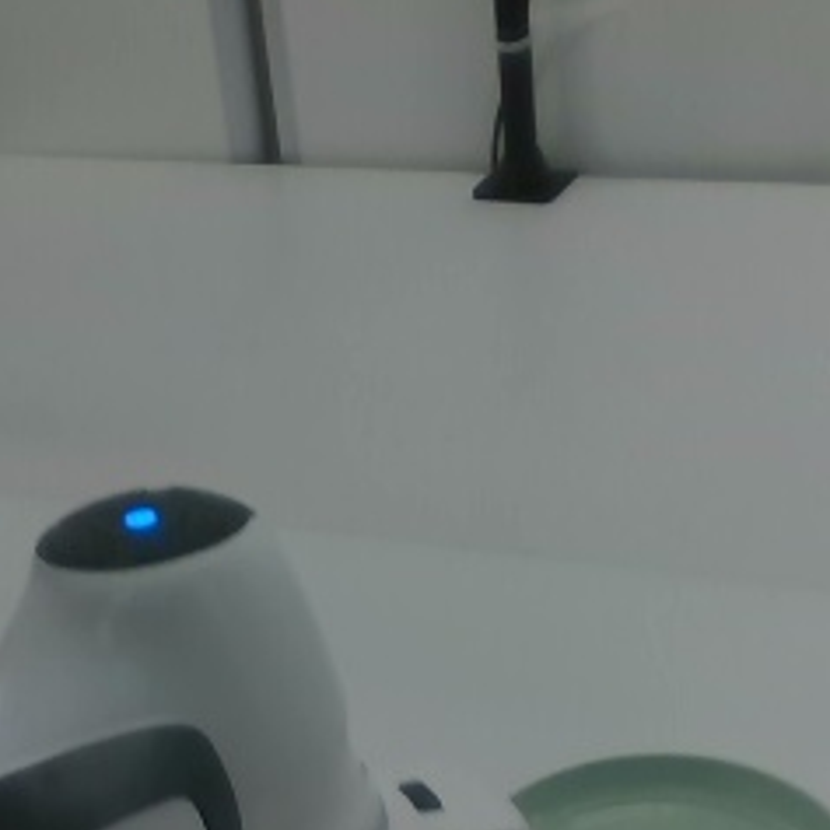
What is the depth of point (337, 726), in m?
0.694
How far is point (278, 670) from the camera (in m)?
0.665
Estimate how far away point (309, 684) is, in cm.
67.6
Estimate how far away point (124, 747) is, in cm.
63.9
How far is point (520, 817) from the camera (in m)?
0.733
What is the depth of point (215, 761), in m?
0.660
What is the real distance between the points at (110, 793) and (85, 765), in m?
0.011
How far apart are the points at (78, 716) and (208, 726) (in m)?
0.043
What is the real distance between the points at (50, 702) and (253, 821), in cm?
8.5
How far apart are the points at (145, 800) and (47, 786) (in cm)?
3.0
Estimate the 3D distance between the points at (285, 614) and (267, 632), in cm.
1.0
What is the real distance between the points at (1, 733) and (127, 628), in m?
0.049
